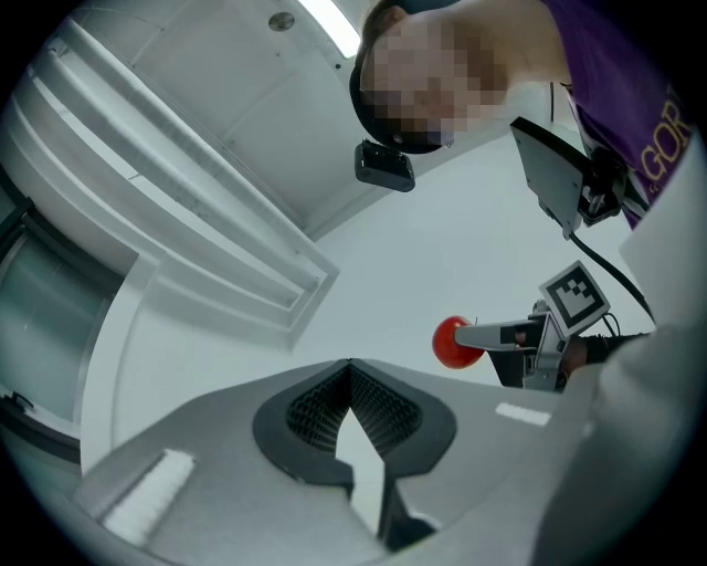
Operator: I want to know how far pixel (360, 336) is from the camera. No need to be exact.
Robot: ~89 centimeters
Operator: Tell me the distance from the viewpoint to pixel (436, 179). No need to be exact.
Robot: ~104 centimeters
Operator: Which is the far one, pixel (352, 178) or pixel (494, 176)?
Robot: pixel (352, 178)
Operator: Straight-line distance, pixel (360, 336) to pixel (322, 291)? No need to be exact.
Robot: ~46 centimeters
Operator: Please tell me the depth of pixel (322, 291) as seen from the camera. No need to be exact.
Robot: ~119 centimeters
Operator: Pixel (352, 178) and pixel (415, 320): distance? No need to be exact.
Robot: ~159 centimeters
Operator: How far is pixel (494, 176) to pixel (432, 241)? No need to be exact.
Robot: ~67 centimeters
